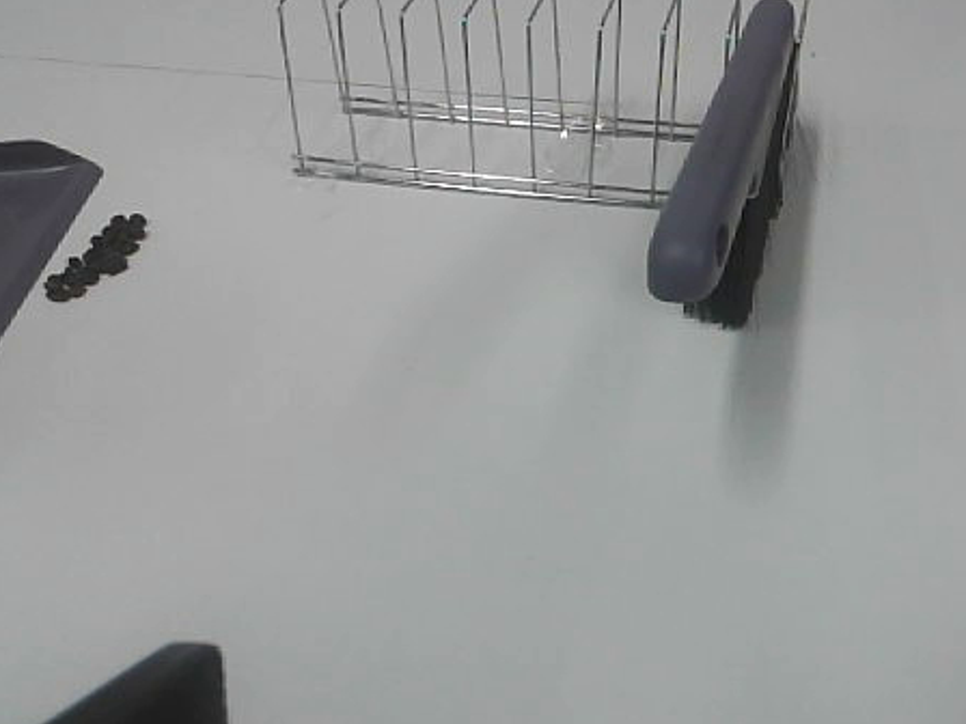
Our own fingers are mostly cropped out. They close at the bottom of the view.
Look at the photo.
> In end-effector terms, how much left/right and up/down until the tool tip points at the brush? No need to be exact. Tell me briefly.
Adjust 0.06 meters to the right and 0.02 meters up.
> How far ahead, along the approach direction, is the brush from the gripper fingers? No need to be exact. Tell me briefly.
I'd say 0.37 meters.
